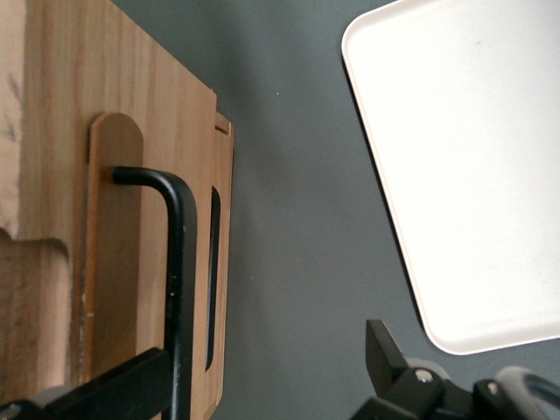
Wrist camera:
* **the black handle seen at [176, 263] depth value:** 0.156m.
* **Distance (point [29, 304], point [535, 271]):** 0.427m.
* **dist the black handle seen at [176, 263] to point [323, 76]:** 0.310m.
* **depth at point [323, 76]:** 0.390m.
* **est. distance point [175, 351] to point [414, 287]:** 0.297m.
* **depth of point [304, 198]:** 0.397m.
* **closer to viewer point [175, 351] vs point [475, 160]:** Point [175, 351].
